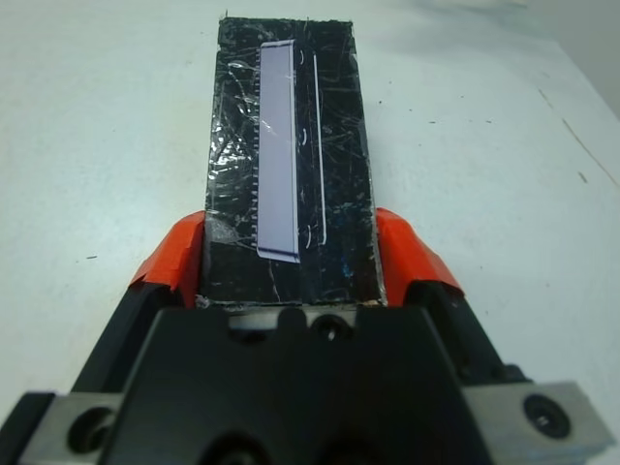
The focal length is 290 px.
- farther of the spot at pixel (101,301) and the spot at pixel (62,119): The spot at pixel (62,119)
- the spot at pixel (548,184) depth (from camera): 0.169 metres
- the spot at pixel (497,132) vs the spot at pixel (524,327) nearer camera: The spot at pixel (524,327)
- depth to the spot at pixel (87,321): 0.105 metres
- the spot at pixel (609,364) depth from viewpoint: 0.122 metres
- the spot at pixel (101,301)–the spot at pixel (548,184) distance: 0.237 metres
